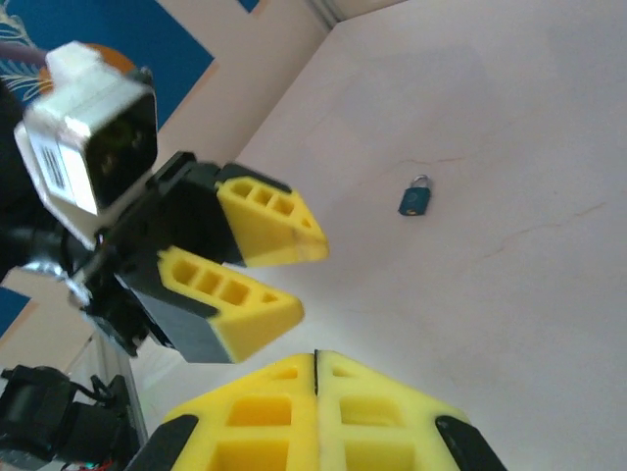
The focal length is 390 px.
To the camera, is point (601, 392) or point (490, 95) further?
point (490, 95)

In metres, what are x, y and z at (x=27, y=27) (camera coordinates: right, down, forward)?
(-0.421, -0.308, 0.567)

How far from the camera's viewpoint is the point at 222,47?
70.6cm

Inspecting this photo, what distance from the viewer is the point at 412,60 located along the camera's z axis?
49.8 centimetres

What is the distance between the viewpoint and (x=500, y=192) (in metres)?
0.303

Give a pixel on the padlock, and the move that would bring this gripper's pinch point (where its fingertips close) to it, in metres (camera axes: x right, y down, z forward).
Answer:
(416, 199), offset (0.093, -0.066, 0.251)

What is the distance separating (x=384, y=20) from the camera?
626 mm

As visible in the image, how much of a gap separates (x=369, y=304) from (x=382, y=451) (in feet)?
0.899

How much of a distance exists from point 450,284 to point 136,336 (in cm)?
21.6

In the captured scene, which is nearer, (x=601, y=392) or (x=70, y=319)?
(x=601, y=392)

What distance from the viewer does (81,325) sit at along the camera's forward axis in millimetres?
715

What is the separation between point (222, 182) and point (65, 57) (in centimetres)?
8.4

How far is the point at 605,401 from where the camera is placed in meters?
0.194

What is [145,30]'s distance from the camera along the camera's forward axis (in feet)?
2.102

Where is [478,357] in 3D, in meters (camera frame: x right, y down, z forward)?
(0.108, 0.079, 0.247)

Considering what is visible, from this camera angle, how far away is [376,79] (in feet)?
1.754

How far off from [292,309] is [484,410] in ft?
0.485

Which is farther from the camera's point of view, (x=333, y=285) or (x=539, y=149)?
(x=333, y=285)
